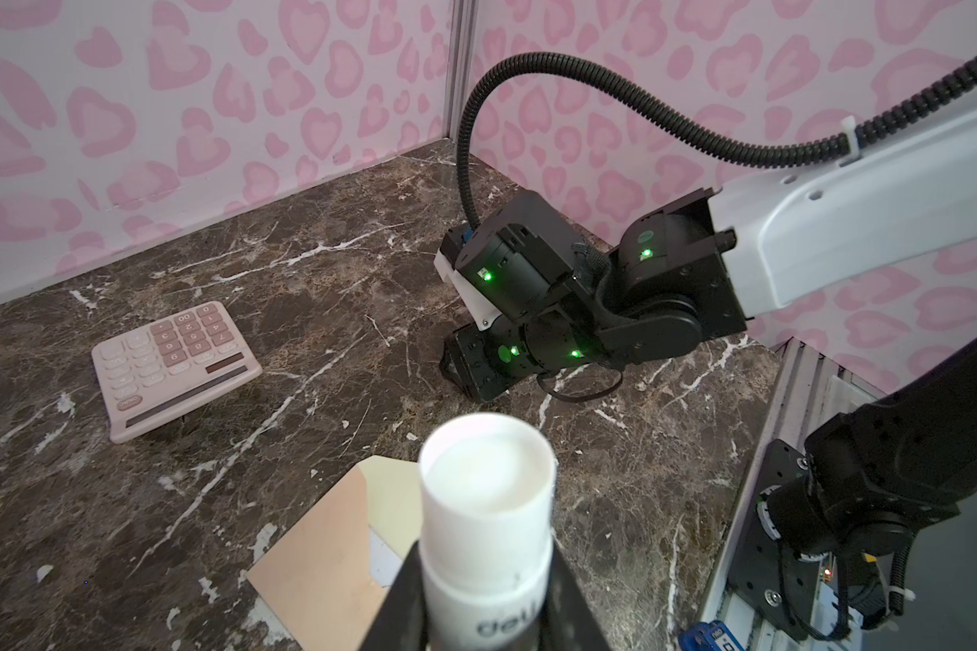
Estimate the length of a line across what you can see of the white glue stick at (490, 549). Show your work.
True span ≈ 2.3 cm
Opposite edges: (419, 549), (552, 549)
Apparent span = 552 - 419 = 133 px
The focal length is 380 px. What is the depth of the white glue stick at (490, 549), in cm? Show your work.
Depth = focal length × true span / apparent span = 380 × 2.3 / 133 = 6.6 cm
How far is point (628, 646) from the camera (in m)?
0.322
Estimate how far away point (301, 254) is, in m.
0.520
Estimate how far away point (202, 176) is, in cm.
51.8
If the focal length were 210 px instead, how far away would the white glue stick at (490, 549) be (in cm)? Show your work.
Depth = focal length × true span / apparent span = 210 × 2.3 / 133 = 3.6 cm
